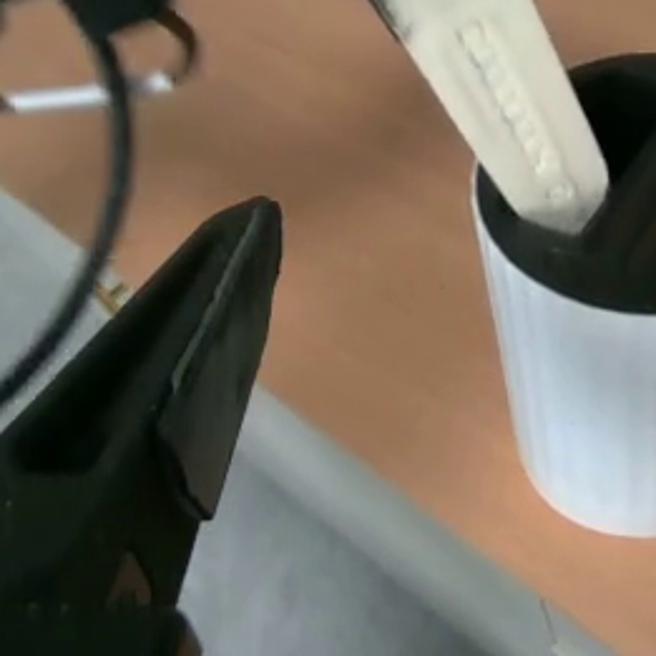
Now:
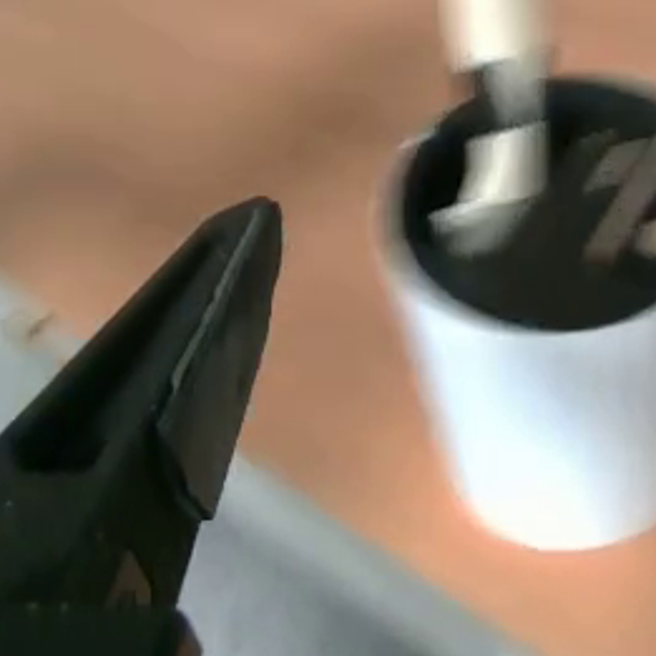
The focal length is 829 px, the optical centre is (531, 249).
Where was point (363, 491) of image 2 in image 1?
[422, 462]
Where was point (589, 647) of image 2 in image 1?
[649, 636]
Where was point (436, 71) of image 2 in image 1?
hidden
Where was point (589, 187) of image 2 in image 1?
out of view
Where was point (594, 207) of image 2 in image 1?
out of view
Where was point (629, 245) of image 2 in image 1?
out of view
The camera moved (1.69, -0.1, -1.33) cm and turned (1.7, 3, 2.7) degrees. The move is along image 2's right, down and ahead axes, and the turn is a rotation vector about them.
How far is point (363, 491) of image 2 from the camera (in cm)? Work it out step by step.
In image 1: (422, 462)
Lens distortion: small
Corrected for the turn = (422, 462) rotated by (-1.7, -3, -2.7) degrees = (387, 496)
Disparity in x = 387 - 363 = 24 px
Pixels from centre = 387 - 531 = -144 px
Depth = (focal length * move right - pixels from centre * move ahead) / disparity = (829 * 1.69 - (-144) * (-1.33)) / 24 = (1401.01 - 191.52) / 24 = 1209.49 / 24 = 50.4 cm
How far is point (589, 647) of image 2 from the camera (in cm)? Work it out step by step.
In image 1: (649, 636)
Lens distortion: small
Corrected for the turn = (649, 636) rotated by (-1.7, -3, -2.7) degrees = (625, 659)
Disparity in x = 625 - 589 = 36 px
Pixels from centre = 625 - 531 = 94 px
Depth = (focal length * move right - pixels from centre * move ahead) / disparity = (829 * 1.69 - 94 * (-1.33)) / 36 = (1401.01 - (-125.02)) / 36 = 1526.03 / 36 = 42.4 cm
